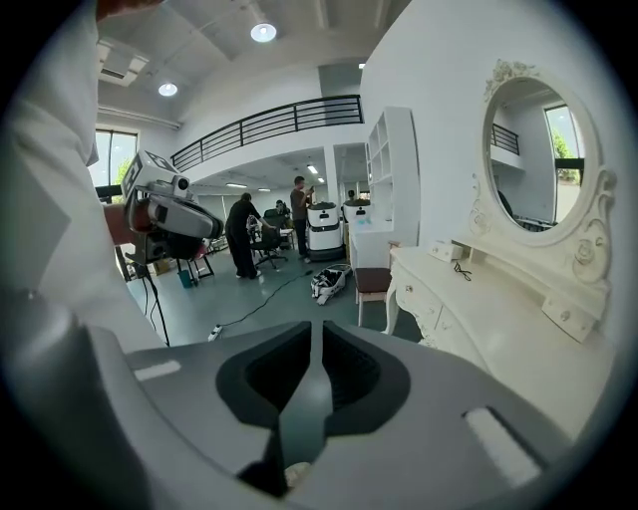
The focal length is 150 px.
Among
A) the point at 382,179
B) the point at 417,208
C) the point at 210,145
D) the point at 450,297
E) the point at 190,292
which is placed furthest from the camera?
the point at 210,145

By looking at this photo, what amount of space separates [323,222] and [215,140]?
4009 millimetres

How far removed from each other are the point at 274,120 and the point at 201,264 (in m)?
3.985

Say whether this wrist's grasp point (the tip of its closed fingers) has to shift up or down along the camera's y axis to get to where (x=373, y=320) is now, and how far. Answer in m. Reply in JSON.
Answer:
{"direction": "down", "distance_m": 0.588}

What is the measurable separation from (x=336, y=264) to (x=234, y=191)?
4.966 meters

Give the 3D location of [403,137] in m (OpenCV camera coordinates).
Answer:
(0.765, -1.020, 1.051)

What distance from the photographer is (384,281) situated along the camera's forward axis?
1180 mm

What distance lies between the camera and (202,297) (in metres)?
1.937

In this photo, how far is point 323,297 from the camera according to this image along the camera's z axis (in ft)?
5.463

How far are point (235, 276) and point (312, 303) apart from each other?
67.57 inches

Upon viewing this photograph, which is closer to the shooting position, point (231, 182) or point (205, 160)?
point (205, 160)

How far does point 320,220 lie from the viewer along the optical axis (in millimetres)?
2615

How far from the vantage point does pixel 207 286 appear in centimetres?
225.8

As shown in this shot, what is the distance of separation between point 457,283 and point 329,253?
2.378 m

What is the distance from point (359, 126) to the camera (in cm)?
270.9

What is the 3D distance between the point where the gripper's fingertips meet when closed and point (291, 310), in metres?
1.613

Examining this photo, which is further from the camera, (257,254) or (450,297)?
(257,254)

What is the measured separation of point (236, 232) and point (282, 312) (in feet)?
4.826

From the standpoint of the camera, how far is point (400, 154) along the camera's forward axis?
3.622ft

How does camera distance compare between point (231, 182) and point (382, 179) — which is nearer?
point (382, 179)

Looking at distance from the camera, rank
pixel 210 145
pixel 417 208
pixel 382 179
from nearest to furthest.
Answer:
pixel 417 208
pixel 382 179
pixel 210 145

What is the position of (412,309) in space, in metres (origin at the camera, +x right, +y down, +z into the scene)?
(0.442, 0.270, 0.613)

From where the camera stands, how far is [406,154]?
1.096m

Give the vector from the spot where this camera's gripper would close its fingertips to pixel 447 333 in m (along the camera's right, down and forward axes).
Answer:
(0.410, 0.202, 0.243)

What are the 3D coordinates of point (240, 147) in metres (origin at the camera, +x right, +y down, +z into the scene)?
(-1.969, -2.659, 3.157)

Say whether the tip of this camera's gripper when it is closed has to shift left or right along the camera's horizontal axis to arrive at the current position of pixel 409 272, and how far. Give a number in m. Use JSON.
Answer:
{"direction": "right", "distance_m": 0.412}

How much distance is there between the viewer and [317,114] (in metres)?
2.793
